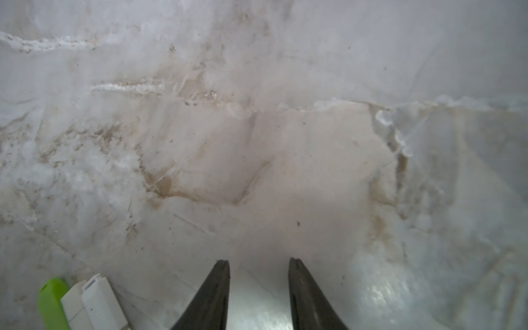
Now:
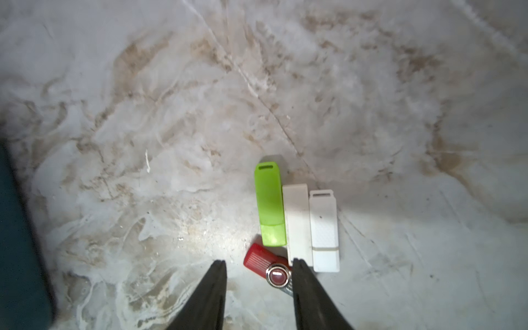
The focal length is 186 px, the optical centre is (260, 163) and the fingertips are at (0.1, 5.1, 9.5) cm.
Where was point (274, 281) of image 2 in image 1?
out of view
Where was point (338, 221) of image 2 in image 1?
[119, 299]
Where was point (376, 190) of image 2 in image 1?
[133, 248]
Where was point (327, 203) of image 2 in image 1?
[93, 291]
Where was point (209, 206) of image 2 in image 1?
out of view
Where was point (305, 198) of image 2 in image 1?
[78, 298]
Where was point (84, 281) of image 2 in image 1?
out of view
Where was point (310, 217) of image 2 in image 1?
[87, 314]
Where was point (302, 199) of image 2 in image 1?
[75, 300]
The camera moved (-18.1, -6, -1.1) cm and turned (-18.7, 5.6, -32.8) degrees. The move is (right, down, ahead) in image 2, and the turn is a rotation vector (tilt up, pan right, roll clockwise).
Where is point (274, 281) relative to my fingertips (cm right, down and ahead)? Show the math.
Match in image 1: out of view, so can't triangulate
Depth by eye ≈ 13.8 cm
Right of the camera ≈ 1.1 cm
Down from the camera ≈ 8.1 cm
From the fingertips = (right, down, depth) − fingertips = (1.1, 8.1, 13.8) − (0.1, 5.1, 9.5) = (1.0, 3.0, 4.3) cm
If I closed now, would that point be between the fingertips? no
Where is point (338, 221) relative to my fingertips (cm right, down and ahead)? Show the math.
Match in image 1: (119, 299)
Lens distortion: small
Corrected for the turn = (119, 299) rotated by (18.7, -5.6, 32.8) degrees = (69, 137)
Shift in x = 69 − 338 = -269 px
Pixels from centre = 69 − 260 = -191 px
Depth = (focal length × move right − pixels from centre × move ahead) ÷ shift = (186 × (-18.1) − (-191) × (-1.1)) ÷ (-269) = (-3366.6 − 210.1) ÷ (-269) = -3576.7 ÷ (-269) = 13.3 cm
Right of the camera ≈ 5.6 cm
Down from the camera ≈ 3.8 cm
From the fingertips = (right, down, depth) − fingertips = (5.6, 3.8, 13.3) − (0.1, 5.1, 9.5) = (5.5, -1.3, 3.8) cm
If I closed now, would that point be between the fingertips? no
